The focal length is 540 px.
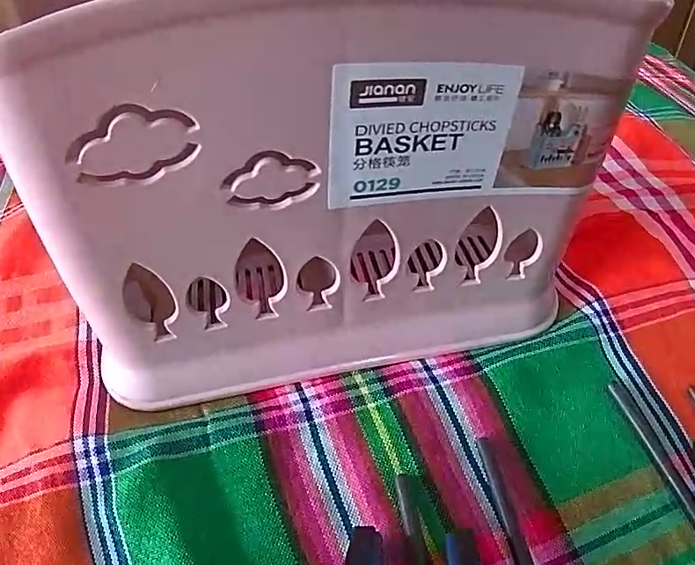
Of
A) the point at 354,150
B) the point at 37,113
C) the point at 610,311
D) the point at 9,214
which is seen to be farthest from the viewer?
the point at 9,214

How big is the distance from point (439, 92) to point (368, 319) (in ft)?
0.221

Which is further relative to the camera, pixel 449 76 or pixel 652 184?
pixel 652 184

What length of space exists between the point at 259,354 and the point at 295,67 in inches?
3.18

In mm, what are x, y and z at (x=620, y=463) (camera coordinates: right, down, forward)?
(76, 48, 130)

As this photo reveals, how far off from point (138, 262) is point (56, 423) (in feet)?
0.202

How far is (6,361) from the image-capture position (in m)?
0.155

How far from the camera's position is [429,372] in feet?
0.496

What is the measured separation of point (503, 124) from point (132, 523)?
0.418 ft

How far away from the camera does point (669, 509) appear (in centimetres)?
11.9

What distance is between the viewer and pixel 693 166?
0.798 feet

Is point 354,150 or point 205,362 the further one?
point 205,362

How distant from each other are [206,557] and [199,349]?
2.12 inches

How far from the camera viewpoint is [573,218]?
0.455 ft

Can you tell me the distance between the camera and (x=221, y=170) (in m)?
0.105

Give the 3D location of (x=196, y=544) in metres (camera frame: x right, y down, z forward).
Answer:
(-0.038, 0.061, 0.116)

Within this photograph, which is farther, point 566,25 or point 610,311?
point 610,311

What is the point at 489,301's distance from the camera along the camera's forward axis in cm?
15.3

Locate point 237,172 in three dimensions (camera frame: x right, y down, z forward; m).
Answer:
(-0.022, -0.023, 0.107)

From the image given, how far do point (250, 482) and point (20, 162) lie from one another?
9.3 cm

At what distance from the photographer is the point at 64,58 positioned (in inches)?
3.11

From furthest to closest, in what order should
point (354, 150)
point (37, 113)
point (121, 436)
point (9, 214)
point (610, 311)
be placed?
point (9, 214)
point (610, 311)
point (121, 436)
point (354, 150)
point (37, 113)

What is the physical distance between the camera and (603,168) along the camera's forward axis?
23.2 centimetres
